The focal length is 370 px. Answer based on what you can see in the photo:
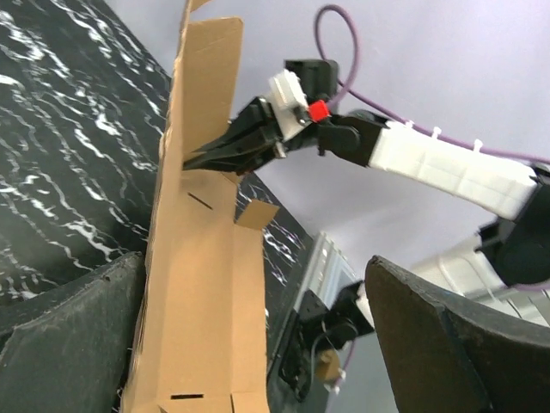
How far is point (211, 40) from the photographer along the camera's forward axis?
1.009 ft

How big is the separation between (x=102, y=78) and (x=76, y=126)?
0.127 meters

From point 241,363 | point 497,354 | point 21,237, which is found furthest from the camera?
point 241,363

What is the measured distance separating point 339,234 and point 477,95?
1.322 feet

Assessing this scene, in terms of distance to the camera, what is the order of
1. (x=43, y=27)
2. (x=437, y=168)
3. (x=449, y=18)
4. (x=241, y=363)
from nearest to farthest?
(x=437, y=168)
(x=241, y=363)
(x=43, y=27)
(x=449, y=18)

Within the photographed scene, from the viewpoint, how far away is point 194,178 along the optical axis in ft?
1.773

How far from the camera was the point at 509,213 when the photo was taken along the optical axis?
437mm

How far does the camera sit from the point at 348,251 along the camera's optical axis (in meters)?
0.914

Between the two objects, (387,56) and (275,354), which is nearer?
(275,354)

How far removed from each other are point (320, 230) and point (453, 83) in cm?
41.4

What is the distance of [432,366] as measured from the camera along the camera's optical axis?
0.091m

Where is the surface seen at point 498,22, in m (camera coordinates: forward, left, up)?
(0.595, -0.350, 0.288)

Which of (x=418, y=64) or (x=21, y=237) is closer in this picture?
(x=21, y=237)

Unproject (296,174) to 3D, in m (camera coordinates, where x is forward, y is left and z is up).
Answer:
(0.825, -0.045, 0.071)

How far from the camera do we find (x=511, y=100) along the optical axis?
0.644 m

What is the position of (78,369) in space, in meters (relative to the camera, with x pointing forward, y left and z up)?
(0.090, 0.050, -0.041)

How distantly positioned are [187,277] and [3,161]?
0.261 metres

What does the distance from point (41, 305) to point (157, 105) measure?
654mm

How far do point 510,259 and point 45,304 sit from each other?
492 mm

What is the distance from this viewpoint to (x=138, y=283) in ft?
0.450

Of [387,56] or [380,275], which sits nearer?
[380,275]

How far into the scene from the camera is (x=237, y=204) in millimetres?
716

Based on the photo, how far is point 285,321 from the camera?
2.173 ft
